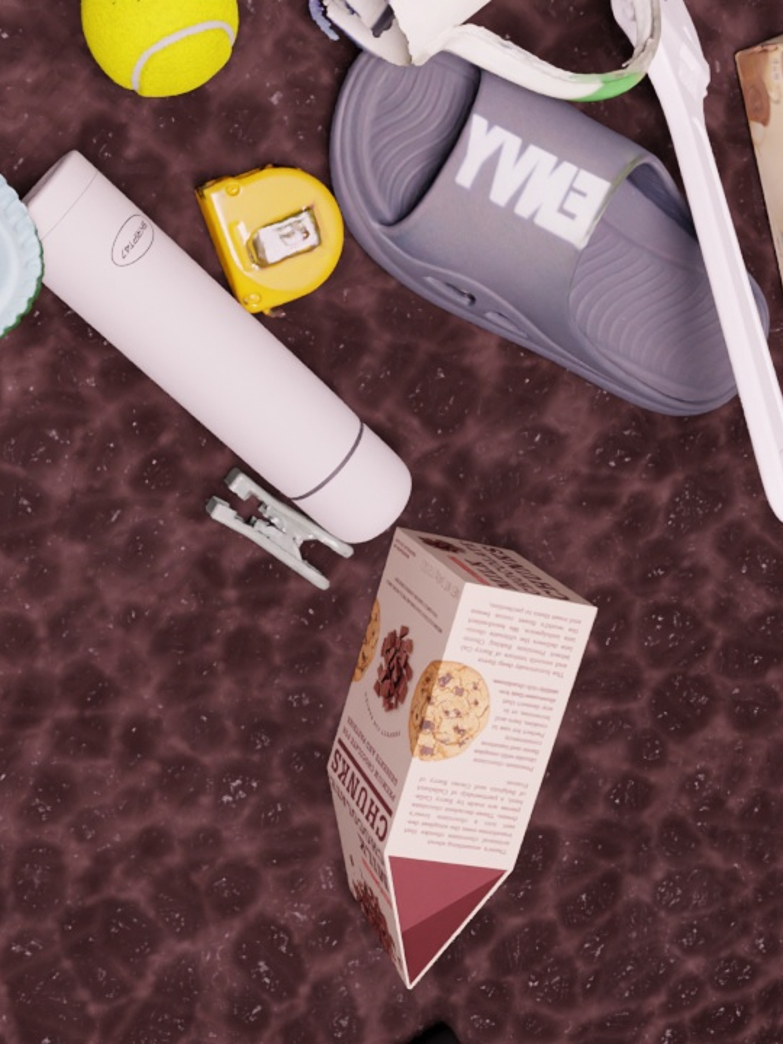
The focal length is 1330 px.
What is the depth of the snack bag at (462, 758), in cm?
67.5
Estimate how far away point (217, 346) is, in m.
0.587
